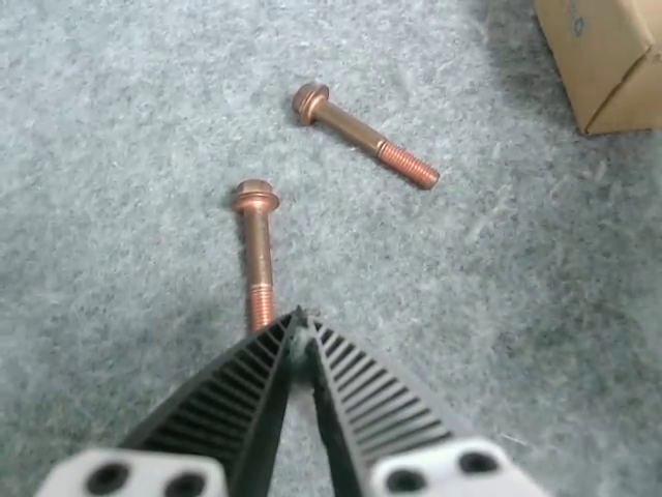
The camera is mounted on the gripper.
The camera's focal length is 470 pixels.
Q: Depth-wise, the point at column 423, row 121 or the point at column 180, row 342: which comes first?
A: The point at column 180, row 342.
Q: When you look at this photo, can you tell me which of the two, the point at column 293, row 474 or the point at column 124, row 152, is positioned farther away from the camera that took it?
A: The point at column 124, row 152.
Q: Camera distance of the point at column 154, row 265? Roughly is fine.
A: 203 millimetres.
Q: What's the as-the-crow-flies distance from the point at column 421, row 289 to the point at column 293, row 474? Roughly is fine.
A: 85 millimetres.
